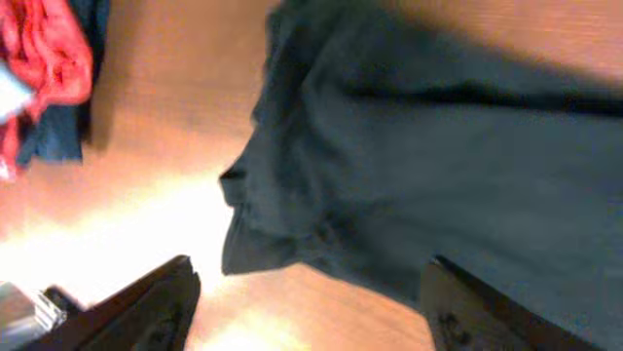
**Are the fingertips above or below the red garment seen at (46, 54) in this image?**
Below

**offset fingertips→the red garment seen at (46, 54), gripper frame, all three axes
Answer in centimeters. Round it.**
Left 28 centimeters; up 5 centimeters; forward 28 centimeters

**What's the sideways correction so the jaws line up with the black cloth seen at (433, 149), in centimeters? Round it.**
Right 7 centimeters

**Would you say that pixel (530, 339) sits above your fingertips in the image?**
No

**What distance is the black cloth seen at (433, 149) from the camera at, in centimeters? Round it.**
18 centimeters

